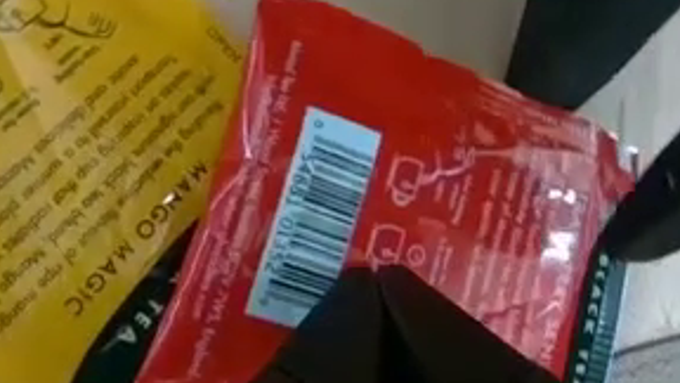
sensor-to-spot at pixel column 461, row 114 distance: 12.6cm
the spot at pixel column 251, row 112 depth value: 11.1cm
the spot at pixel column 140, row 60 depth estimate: 11.0cm
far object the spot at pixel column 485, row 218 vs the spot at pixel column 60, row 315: the spot at pixel column 485, row 218
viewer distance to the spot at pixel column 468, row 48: 13.7cm
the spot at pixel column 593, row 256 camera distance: 13.7cm
